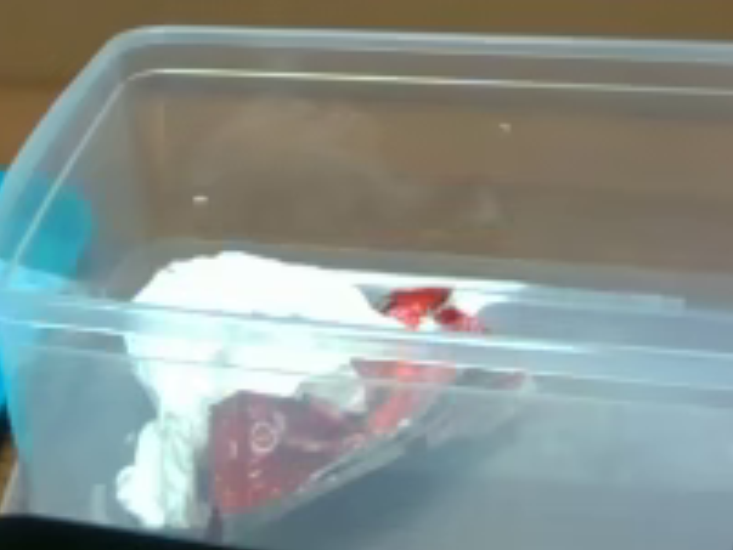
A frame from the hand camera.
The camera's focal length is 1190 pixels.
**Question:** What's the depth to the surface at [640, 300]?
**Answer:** 0.47 meters

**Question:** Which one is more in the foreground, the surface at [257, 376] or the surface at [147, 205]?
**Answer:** the surface at [257, 376]

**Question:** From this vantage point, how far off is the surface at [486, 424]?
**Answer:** 0.28 meters

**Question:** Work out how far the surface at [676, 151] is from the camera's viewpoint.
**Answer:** 0.44 meters

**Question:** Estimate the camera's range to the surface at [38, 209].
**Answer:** 0.33 meters

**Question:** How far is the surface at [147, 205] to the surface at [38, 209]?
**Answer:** 0.12 meters

